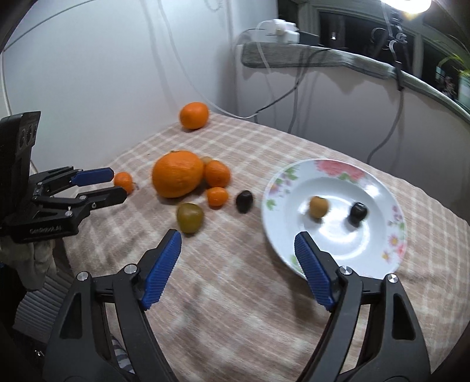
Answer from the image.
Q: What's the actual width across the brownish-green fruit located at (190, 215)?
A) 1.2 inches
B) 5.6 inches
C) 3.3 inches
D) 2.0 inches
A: A
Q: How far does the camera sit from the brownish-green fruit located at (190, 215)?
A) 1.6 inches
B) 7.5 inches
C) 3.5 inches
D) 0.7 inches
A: B
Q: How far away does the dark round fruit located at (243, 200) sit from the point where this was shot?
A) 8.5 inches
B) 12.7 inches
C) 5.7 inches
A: A
